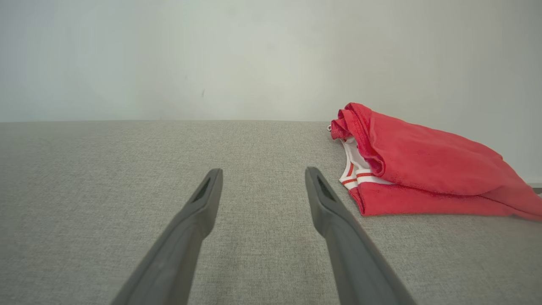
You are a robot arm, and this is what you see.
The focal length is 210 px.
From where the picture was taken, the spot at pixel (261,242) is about 16 cm away.
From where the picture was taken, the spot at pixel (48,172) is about 22 cm away.
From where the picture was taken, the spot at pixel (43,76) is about 45 cm away.
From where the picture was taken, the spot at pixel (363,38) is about 42 cm away.
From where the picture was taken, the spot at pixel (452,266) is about 15 cm away.
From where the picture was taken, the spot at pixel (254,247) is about 16 cm away.
